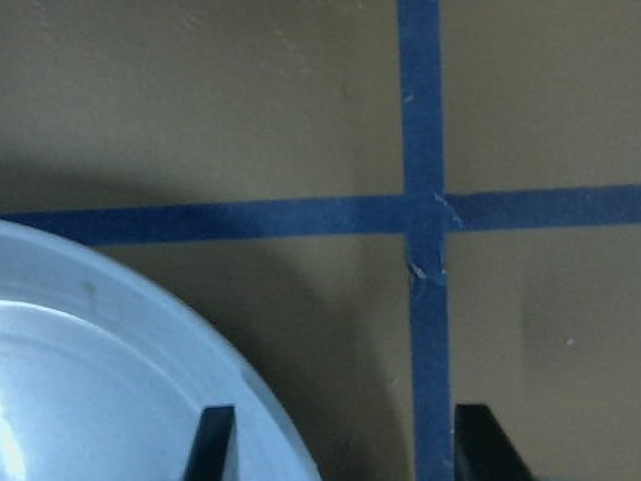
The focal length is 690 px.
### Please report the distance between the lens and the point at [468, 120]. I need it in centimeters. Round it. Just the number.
17

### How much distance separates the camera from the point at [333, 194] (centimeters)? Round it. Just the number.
18

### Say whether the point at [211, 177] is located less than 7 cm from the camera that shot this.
no

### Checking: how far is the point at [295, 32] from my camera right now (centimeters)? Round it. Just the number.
17

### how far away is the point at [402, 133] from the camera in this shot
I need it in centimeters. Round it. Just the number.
17

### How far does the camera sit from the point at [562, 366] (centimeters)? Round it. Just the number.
18

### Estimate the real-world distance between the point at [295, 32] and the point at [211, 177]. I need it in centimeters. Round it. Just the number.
4

